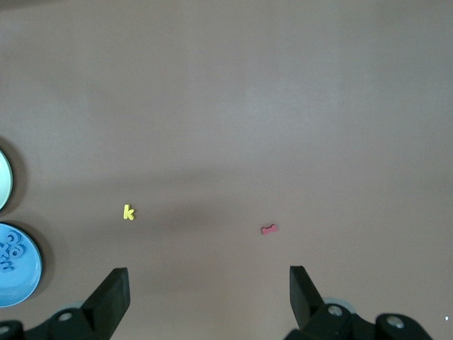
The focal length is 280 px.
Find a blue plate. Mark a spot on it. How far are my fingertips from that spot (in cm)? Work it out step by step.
Where the fingertips would meet: pixel (209, 270), depth ≈ 16.4 cm
Blue plate: pixel (21, 263), depth ≈ 63.1 cm
Ahead = object depth − fingertip depth = 63.1 − 16.4 = 46.7 cm
Right of the fingertips ≈ -46.9 cm
Down from the fingertips ≈ 15.6 cm
Distance = √(ahead² + right² + down²) = √(46.7² + (-46.9)² + 15.6²) = 68.0 cm
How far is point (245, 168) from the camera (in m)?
0.605
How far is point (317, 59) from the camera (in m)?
0.575
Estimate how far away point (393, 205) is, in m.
0.611
